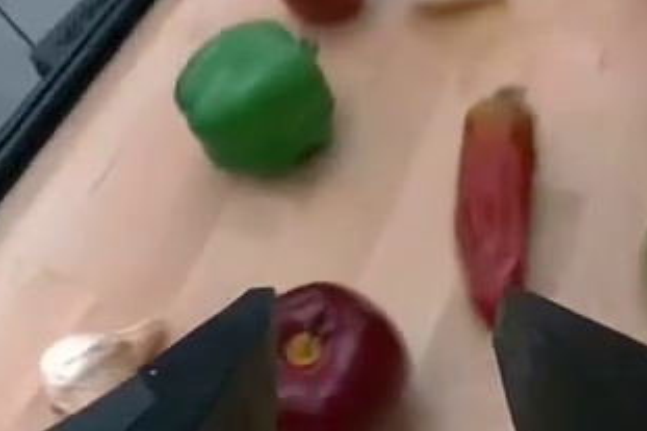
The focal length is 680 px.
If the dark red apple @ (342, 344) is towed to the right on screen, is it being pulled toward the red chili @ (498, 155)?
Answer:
Yes.
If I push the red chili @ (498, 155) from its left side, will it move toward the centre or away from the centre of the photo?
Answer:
Away from the centre.
